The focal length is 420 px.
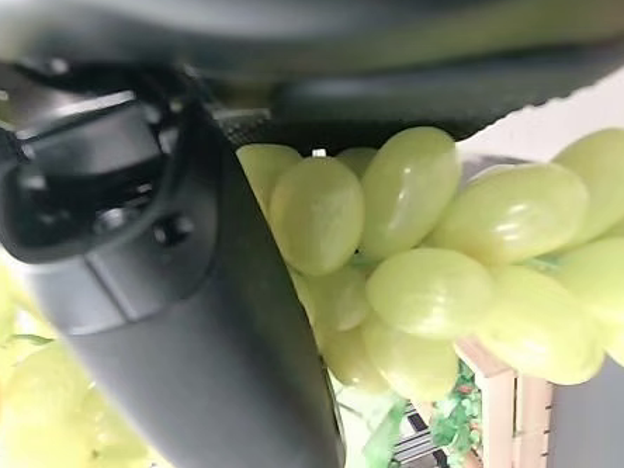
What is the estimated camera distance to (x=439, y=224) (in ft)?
0.300

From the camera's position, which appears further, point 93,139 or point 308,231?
point 308,231

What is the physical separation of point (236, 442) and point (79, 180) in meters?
0.044

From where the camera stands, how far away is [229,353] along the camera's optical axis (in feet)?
0.185

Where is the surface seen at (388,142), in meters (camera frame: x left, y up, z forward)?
(-0.015, 0.018, 0.088)

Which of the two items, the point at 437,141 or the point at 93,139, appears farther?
the point at 437,141

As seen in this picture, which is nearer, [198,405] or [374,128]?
[198,405]

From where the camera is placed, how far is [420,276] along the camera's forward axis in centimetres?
8.1

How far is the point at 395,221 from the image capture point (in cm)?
8.7

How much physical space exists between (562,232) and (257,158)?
63 millimetres

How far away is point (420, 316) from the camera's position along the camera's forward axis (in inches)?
3.16

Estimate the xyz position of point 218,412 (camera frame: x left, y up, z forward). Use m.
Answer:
(0.014, -0.026, 0.059)

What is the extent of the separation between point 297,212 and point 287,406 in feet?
0.120

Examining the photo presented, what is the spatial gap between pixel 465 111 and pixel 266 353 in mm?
50

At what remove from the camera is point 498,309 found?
0.281 feet

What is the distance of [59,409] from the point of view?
8.2 cm

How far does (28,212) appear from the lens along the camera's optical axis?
0.052 metres

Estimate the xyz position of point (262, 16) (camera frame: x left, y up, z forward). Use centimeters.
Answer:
(0.6, 2.3, 4.9)

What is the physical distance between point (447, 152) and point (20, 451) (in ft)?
0.339

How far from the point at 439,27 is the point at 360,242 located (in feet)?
0.150

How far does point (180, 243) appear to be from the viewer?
0.162 feet
